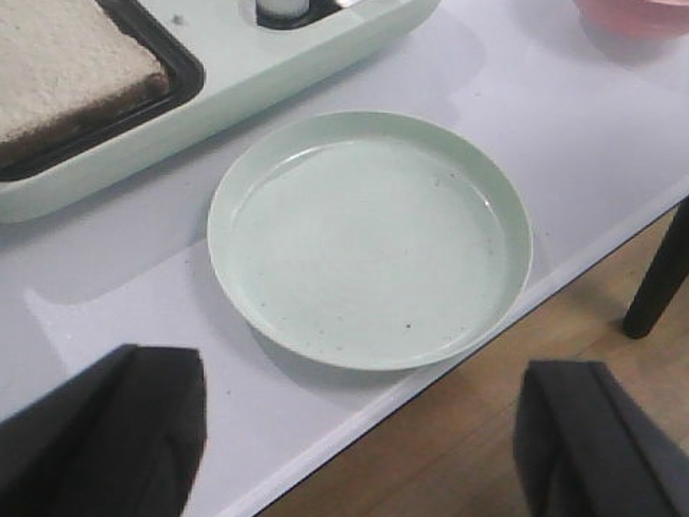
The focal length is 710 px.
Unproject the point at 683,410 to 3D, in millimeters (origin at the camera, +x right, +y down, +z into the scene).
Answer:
(602, 270, 1253)

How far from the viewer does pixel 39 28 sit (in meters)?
0.40

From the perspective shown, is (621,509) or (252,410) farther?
(252,410)

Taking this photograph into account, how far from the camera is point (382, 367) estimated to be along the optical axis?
0.36 meters

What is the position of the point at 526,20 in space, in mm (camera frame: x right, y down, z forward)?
(143, -187, 551)

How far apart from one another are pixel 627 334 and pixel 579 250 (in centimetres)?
100.1

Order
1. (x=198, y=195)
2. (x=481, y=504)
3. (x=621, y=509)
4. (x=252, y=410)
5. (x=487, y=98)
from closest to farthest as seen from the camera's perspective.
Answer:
(x=621, y=509)
(x=252, y=410)
(x=198, y=195)
(x=487, y=98)
(x=481, y=504)

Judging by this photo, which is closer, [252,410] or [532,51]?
[252,410]

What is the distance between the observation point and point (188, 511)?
33.2cm

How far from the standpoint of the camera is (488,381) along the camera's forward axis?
124.2 centimetres

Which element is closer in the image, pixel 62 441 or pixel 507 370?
pixel 62 441

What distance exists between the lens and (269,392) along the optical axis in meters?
0.36

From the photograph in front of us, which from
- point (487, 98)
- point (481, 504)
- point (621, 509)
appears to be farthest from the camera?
point (481, 504)

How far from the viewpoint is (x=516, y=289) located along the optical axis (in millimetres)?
385

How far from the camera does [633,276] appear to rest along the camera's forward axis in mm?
1408

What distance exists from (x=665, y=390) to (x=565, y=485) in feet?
4.33

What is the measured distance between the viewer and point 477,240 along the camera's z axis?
0.42 metres

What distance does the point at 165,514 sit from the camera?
9.4cm

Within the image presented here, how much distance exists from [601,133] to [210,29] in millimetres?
269

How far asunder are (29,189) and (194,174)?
104mm

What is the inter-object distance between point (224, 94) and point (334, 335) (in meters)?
0.15

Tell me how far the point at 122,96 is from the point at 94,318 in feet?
0.40

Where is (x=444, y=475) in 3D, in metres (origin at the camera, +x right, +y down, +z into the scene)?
(0.159, 0.345, 1.135)
